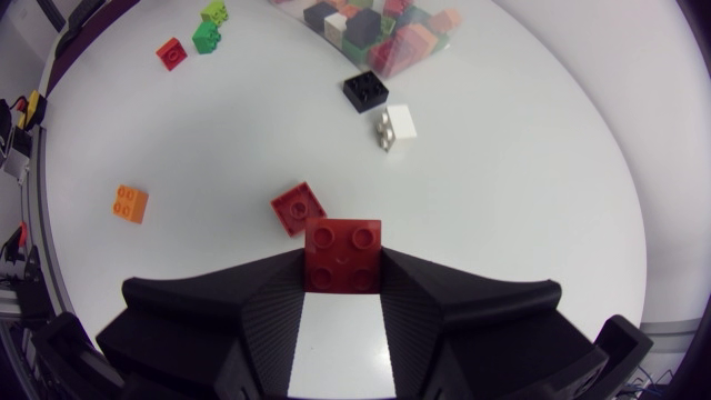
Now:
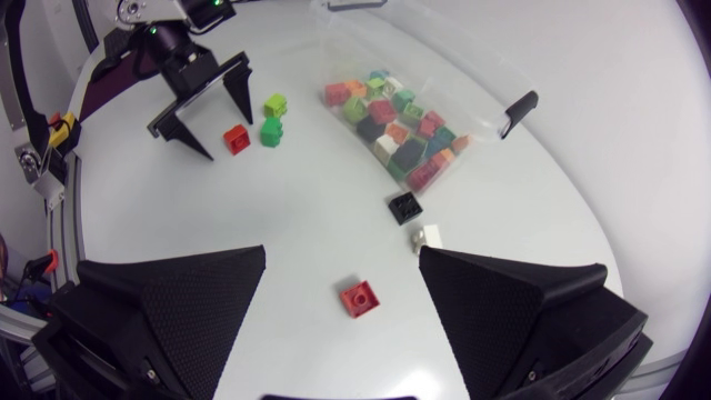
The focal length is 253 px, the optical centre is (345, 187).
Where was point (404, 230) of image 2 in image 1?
[366, 119]
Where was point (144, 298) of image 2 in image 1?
on the gripper
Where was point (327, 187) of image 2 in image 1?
[267, 79]
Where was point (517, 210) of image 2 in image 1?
[520, 105]
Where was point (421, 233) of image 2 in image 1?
[385, 117]
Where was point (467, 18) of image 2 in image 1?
out of view
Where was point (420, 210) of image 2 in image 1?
[384, 91]
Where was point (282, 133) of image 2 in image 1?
[220, 37]
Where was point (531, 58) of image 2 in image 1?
out of view
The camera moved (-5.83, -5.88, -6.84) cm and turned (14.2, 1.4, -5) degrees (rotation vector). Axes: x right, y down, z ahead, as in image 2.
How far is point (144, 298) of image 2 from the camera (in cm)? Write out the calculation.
Match in image 1: it moves with the camera, so can't triangulate
Estimated depth ≈ 3.2 cm
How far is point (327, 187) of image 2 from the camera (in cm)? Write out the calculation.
Match in image 1: (267, 79)
Lens distortion: too large to triangulate
Estimated depth ≈ 33.3 cm
